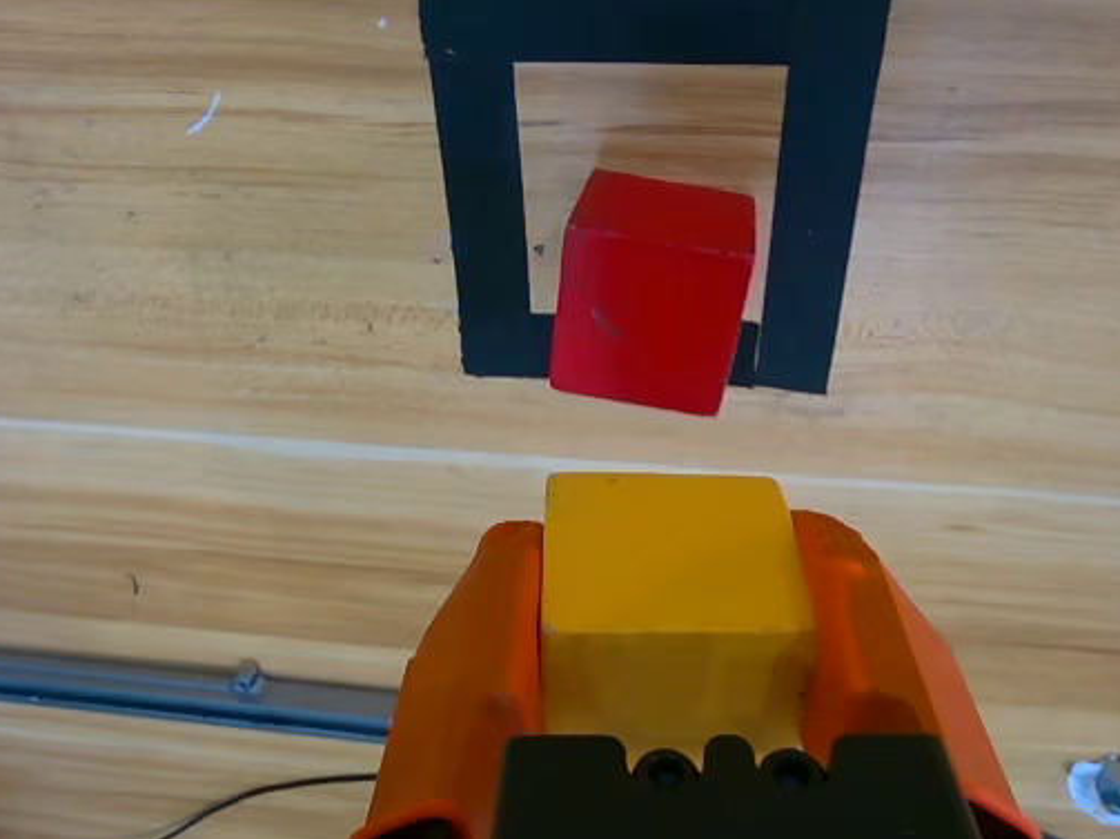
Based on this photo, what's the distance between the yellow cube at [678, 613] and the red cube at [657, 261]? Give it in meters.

0.086 m.

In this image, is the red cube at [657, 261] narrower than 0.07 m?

Yep.

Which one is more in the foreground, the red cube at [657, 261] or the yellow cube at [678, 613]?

The yellow cube.

